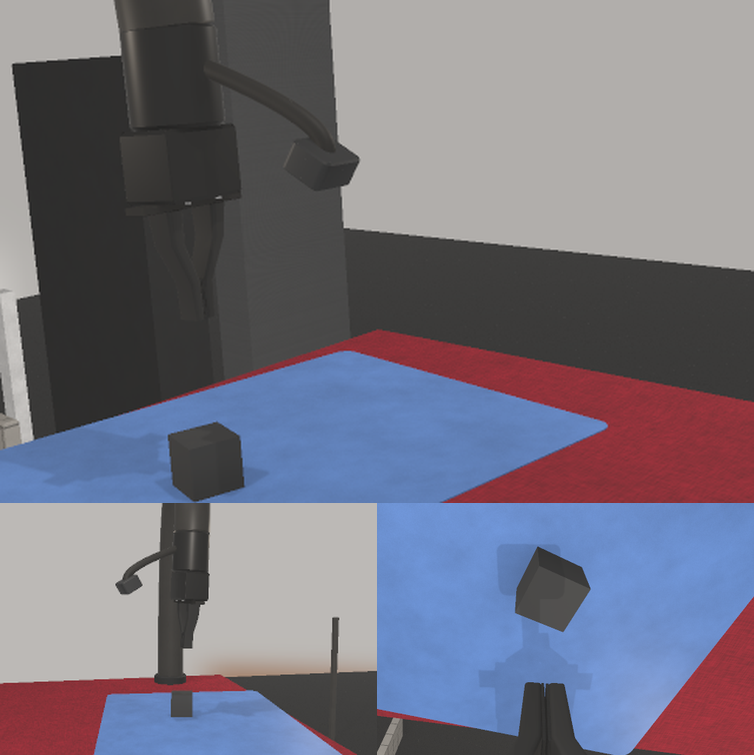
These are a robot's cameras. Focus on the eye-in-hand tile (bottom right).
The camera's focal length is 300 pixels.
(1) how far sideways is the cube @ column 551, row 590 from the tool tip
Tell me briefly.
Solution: Should be 0.008 metres right.
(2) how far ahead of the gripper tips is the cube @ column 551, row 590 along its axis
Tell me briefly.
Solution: Roughly 0.094 metres.
